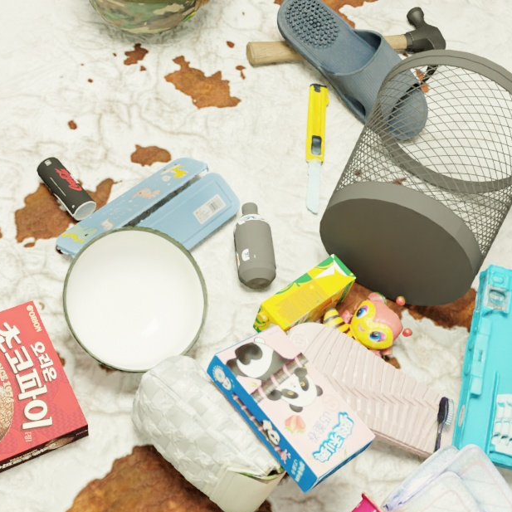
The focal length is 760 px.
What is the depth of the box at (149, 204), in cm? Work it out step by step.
Edge pixels: (66, 255), (206, 164)
Physical span ~ 19.7 cm
Span in pixels = sqrt((206 - 66)**2 + (255 - 164)**2) = 167 px
Depth = focal length * physical span / span in pixels = 760 * 19.7 / 167 = 89.7 cm
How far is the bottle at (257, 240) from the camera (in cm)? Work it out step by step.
Edge pixels: (248, 202), (259, 290)
Physical span ~ 10.7 cm
Span in pixels = sqrt((259 - 248)**2 + (290 - 202)**2) = 89 px
Depth = focal length * physical span / span in pixels = 760 * 10.7 / 89 = 91.4 cm
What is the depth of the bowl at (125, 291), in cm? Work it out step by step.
Edge pixels: (136, 226), (136, 373)
Physical span ~ 15.8 cm
Span in pixels = 373 - 226 = 147 px
Depth = focal length * physical span / span in pixels = 760 * 15.8 / 147 = 81.7 cm
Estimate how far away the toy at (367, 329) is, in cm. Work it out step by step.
Edge pixels: (323, 315), (392, 353)
Physical span ~ 9.2 cm
Span in pixels = sqrt((392 - 323)**2 + (353 - 315)**2) = 79 px
Depth = focal length * physical span / span in pixels = 760 * 9.2 / 79 = 88.5 cm
